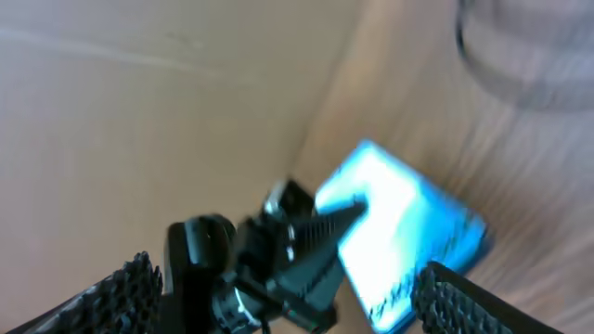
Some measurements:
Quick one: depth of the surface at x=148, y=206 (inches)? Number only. 21.7
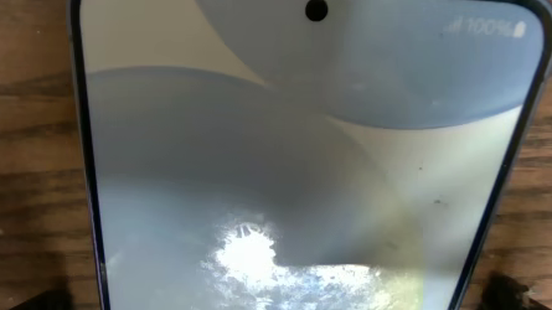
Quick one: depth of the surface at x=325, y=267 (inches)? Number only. 3.2
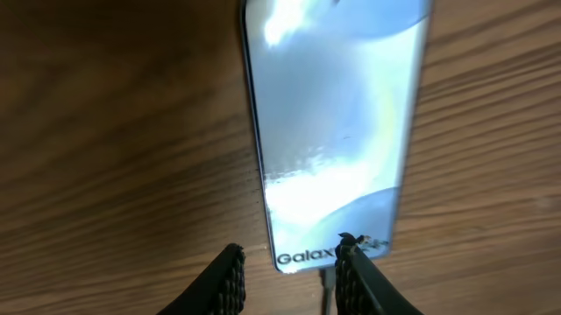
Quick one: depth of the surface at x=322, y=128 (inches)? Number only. 5.2
